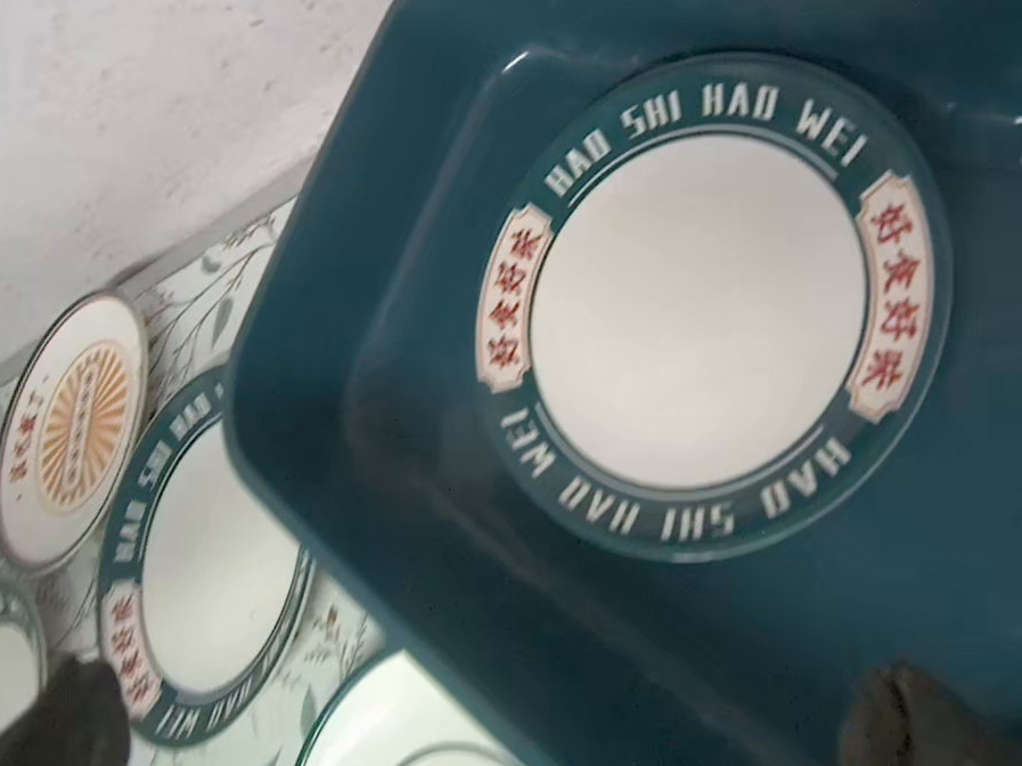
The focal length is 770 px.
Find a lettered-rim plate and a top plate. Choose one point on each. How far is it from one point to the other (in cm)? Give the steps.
Lettered-rim plate: at (775, 100), depth ≈ 29.0 cm
Top plate: at (713, 300), depth ≈ 28.4 cm
Gap across the image ≈ 7.5 cm
Depth gap = 29.0 - 28.4 = 0.6 cm
Straight-line distance = sqrt(gap across the image^2 + depth gap^2) = sqrt(7.5^2 + 0.6^2) = 7.5 cm
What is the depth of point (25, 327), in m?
0.654
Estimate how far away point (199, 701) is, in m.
0.378
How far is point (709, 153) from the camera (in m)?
0.304
